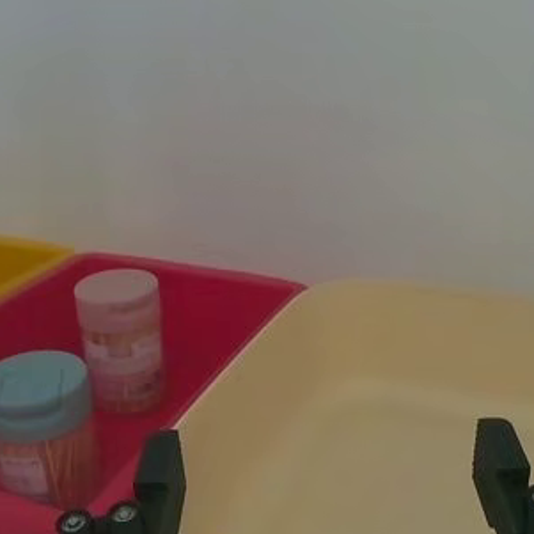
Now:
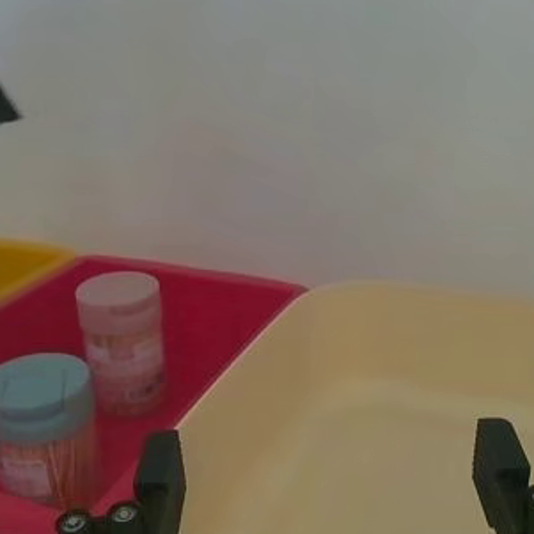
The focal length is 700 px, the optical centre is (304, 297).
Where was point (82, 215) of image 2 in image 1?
[81, 212]
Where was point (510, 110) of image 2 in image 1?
[510, 107]
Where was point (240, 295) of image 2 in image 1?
[239, 292]
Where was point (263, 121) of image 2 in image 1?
[262, 118]
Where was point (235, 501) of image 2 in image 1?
[233, 499]
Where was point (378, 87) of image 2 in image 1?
[378, 84]
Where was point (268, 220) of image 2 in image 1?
[268, 218]
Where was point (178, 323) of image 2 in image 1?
[177, 321]
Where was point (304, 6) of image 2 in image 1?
[304, 2]
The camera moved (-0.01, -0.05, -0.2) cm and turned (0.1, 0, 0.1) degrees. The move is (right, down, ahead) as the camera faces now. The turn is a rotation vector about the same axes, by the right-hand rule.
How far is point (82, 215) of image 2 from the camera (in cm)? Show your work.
Match in image 1: (81, 212)
Lens distortion: small
Without the rotation = (81, 212) rotated by (-0.1, 0, -0.1) degrees = (81, 214)
Shift in x = 81 - 82 = -1 px, too small to triangulate
Estimated depth: about 58.2 cm
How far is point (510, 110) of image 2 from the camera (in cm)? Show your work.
Match in image 1: (510, 107)
Lens distortion: small
Without the rotation = (510, 107) rotated by (-0.1, 0, -0.1) degrees = (510, 108)
Shift in y = 108 - 110 = -2 px, too small to triangulate
Estimated depth: about 44.3 cm
